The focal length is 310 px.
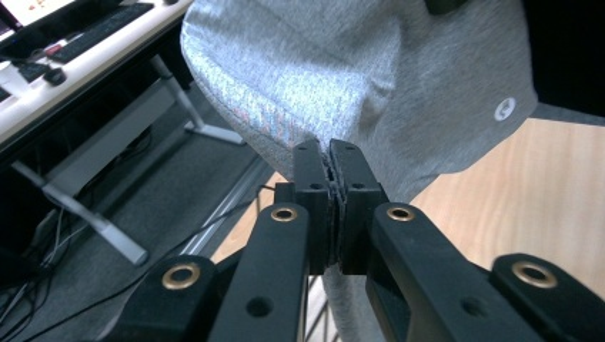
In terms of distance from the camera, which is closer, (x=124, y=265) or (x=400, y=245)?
(x=400, y=245)

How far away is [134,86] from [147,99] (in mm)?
113

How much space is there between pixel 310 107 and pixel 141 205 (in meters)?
1.67

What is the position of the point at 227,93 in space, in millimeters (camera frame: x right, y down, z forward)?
(-32, -34, 135)

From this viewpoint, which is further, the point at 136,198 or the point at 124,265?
the point at 136,198

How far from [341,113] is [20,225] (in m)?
2.05

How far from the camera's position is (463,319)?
4.7 centimetres

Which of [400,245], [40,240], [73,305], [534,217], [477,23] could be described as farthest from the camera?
[40,240]

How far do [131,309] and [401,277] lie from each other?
4.9 cm

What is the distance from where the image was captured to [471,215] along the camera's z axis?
1.391 ft

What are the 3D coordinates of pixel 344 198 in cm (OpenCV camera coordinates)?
(1.2, 0.8, 8.8)

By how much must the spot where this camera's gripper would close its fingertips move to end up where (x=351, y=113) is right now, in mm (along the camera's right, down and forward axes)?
(14, -35, 39)

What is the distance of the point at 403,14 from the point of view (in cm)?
16.4

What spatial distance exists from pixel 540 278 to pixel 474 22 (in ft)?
0.54

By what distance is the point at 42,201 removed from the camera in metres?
1.64

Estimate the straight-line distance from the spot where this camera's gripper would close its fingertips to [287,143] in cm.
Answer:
3.0

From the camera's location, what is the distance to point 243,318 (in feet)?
0.16

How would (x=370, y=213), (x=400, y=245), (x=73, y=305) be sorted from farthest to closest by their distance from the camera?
(x=73, y=305), (x=370, y=213), (x=400, y=245)

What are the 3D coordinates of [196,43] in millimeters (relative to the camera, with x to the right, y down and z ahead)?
(-49, -60, 145)

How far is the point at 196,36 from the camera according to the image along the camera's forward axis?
0.15m

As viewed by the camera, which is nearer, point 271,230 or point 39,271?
point 271,230

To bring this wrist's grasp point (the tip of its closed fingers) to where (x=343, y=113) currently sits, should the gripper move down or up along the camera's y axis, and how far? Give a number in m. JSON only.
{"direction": "up", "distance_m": 0.034}

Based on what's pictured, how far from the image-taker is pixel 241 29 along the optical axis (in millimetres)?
151

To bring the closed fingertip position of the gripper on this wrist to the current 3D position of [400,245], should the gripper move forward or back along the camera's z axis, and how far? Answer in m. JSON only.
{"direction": "back", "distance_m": 0.048}

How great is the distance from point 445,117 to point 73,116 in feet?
3.31

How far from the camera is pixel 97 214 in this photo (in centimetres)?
150.6

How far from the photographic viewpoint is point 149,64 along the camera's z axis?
5.298 ft
